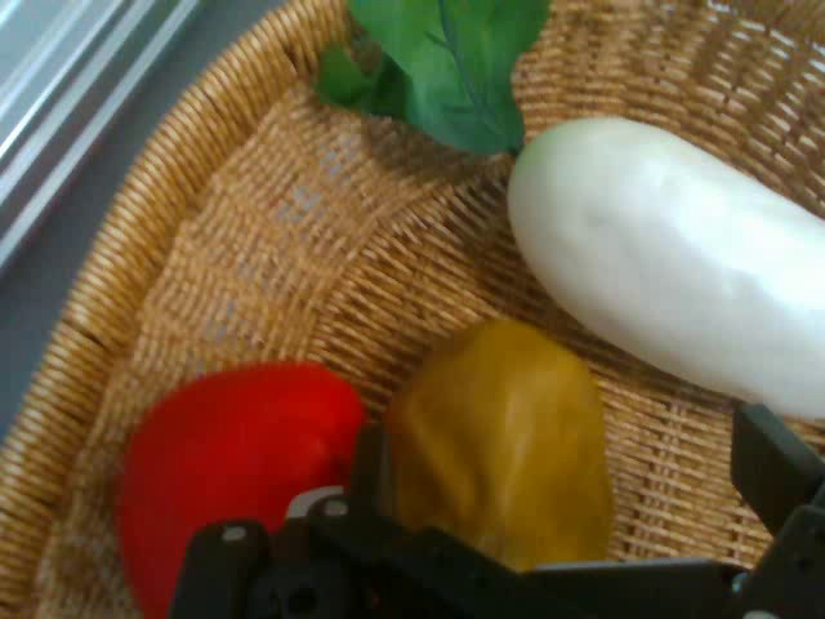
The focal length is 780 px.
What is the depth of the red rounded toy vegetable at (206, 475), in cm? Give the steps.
Physical span ≈ 6.9 cm
Endpoints: (120, 540), (339, 378)
Apparent span = √((339 - 120)² + (540 - 378)²) = 272 px
Depth = focal length · physical span / apparent span = 780 · 6.9 / 272 = 19.8 cm
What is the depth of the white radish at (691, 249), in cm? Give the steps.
Physical span ≈ 5.8 cm
Endpoints: (635, 354), (735, 170)
Apparent span = √((735 - 635)² + (354 - 170)²) = 209 px
Depth = focal length · physical span / apparent span = 780 · 5.8 / 209 = 21.6 cm
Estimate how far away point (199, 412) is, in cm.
20.1
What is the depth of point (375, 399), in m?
0.253
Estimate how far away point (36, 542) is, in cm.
20.7
